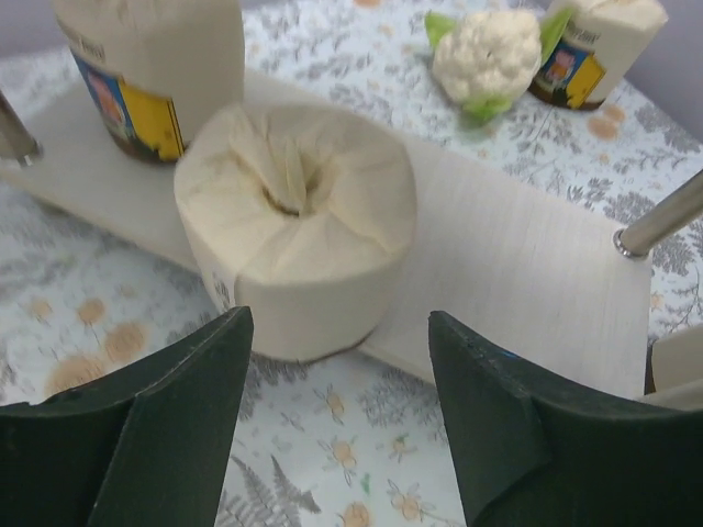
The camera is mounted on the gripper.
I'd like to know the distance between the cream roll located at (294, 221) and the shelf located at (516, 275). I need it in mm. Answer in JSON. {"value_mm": 205}
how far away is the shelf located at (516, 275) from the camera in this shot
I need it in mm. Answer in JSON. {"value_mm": 325}
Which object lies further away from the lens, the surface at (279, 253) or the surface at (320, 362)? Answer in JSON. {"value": "surface at (320, 362)"}
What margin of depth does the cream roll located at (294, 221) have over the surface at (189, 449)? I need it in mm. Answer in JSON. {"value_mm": 100}
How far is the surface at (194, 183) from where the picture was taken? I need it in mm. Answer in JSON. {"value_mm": 197}
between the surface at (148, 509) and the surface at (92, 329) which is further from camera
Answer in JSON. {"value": "surface at (92, 329)"}
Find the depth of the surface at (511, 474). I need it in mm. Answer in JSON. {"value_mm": 77}
